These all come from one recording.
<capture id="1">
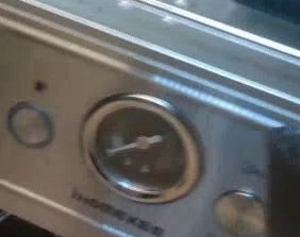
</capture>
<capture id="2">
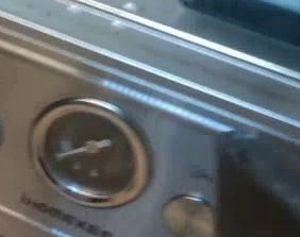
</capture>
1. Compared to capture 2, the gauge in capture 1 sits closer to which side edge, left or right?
Right
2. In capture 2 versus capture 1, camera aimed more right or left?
Right
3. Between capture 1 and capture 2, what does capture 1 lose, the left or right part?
Right
